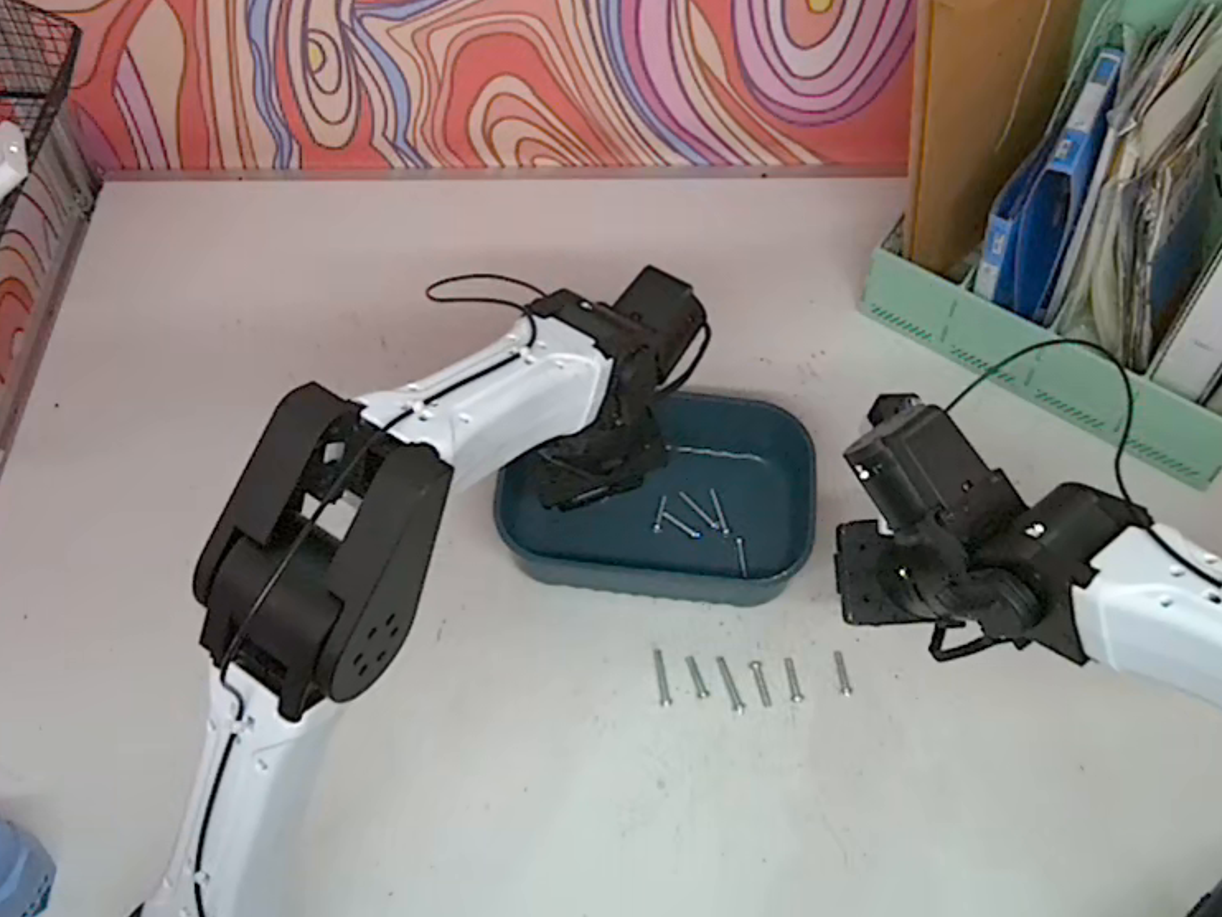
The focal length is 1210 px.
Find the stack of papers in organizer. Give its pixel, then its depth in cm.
(1170, 63), 94.8 cm
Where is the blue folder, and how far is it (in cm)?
(1029, 235), 100.2 cm
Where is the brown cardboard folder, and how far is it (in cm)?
(996, 27), 88.9 cm
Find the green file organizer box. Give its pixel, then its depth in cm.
(1153, 203), 91.1 cm
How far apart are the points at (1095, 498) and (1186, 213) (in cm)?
46.3
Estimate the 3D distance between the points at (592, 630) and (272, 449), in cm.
42.7
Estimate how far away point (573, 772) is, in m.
0.864
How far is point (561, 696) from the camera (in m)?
0.909
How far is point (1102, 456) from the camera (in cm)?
102.9
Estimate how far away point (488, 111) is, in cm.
121.2
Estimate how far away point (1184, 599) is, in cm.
55.2
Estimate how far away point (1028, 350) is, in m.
0.776
